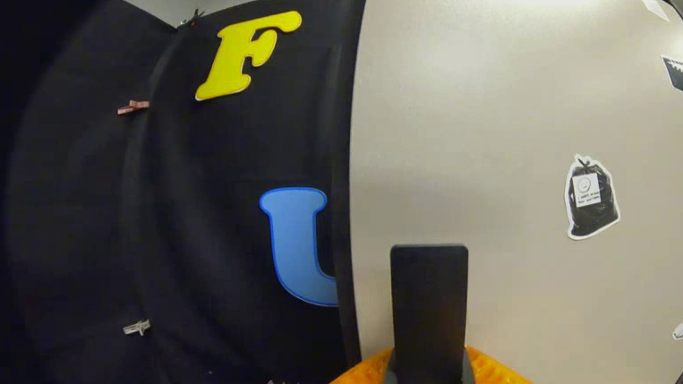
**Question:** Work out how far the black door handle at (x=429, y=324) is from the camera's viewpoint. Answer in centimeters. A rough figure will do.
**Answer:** 11 centimeters

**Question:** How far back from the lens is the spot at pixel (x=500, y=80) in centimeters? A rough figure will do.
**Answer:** 14 centimeters

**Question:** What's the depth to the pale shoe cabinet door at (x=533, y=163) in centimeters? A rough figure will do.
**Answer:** 13 centimeters

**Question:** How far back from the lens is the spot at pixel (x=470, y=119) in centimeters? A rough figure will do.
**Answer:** 14 centimeters

